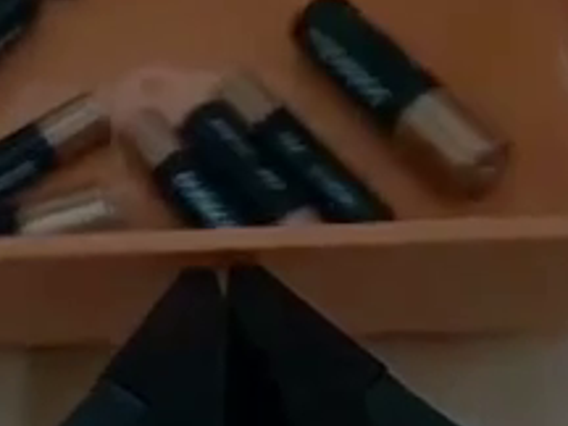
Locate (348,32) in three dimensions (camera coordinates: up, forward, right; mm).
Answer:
(36, 176, 12)

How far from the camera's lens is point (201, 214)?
0.520 ft

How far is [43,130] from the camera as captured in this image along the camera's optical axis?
0.166 m

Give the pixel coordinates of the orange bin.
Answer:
(56,282)

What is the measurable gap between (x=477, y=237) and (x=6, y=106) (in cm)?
11.0

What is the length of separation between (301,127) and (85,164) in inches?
1.74

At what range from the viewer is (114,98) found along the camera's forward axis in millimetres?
180

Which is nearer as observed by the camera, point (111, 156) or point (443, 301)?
point (443, 301)

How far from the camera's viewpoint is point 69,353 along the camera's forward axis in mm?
150

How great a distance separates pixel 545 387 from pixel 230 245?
0.070 metres

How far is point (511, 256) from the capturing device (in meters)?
0.114

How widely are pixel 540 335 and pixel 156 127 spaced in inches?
3.07

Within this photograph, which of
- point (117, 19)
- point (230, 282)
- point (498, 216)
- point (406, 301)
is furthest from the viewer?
point (117, 19)

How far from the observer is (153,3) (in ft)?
0.643

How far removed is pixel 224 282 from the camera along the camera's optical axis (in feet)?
0.338

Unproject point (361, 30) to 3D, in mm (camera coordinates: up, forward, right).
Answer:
(37, 176, 15)

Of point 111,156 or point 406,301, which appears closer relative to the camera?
point 406,301

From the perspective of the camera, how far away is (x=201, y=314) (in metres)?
0.090

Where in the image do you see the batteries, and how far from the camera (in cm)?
(17, 161), 16.2 cm
